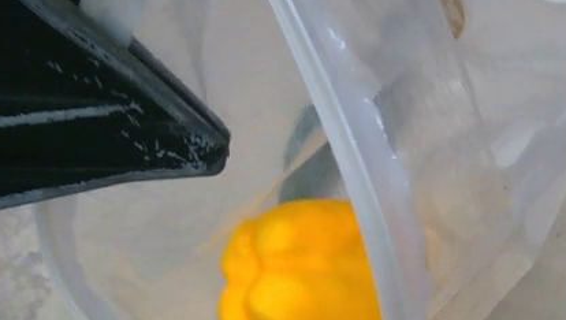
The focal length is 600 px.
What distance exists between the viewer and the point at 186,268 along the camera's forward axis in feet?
1.416

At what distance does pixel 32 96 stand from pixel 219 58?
0.311 m

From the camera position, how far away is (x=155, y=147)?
181 mm

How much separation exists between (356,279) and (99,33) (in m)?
0.117

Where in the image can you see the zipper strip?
(338, 118)

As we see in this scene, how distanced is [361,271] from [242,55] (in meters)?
0.269

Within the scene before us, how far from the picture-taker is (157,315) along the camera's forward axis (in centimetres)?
43.2

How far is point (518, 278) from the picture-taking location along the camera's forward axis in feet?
0.991

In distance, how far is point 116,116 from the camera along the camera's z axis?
17.2cm

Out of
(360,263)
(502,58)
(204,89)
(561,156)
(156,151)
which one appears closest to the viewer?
(156,151)

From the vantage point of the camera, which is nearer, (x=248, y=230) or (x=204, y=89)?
(x=248, y=230)

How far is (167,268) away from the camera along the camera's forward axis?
440 millimetres

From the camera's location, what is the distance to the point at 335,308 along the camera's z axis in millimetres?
213

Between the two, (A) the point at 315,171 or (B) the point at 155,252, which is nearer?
(A) the point at 315,171

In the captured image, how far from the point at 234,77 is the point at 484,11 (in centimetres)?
18.8

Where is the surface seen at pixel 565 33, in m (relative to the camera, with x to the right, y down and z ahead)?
(0.161, -0.074, 0.325)

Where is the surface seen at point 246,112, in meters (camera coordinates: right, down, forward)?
(-0.023, -0.032, 0.437)

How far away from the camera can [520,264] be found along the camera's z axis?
0.987 ft
